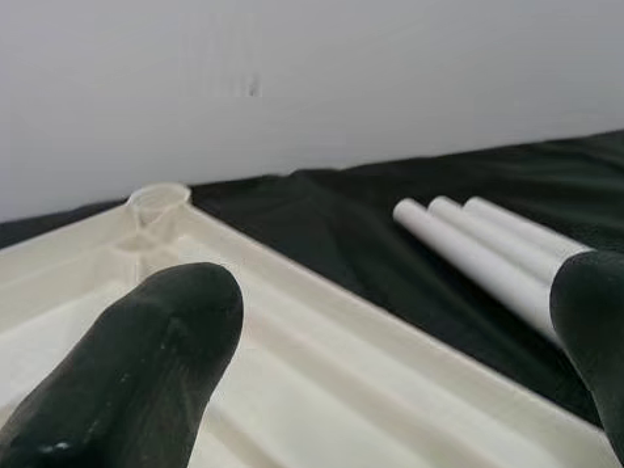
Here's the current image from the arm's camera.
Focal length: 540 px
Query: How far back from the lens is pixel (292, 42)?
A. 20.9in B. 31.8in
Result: A
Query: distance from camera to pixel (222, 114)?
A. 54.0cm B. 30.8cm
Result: A
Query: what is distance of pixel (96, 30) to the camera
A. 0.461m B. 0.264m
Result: A
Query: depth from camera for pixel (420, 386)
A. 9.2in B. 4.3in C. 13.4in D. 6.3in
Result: C
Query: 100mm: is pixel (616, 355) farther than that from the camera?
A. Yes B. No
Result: B
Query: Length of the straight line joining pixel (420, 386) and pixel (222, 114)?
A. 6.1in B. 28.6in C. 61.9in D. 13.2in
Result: D
